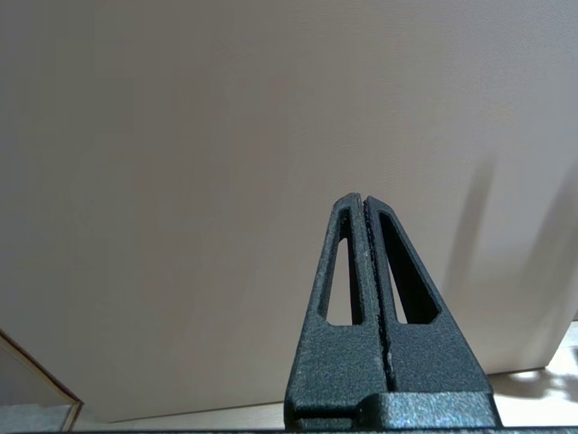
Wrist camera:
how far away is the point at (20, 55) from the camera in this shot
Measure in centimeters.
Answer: 38.8 cm
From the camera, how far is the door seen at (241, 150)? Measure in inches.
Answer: 17.5 in
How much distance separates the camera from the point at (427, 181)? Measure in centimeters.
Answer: 46.6 cm
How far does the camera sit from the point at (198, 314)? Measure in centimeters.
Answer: 61.8 cm
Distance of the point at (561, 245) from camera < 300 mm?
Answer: no
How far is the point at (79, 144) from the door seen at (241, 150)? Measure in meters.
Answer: 0.171 m
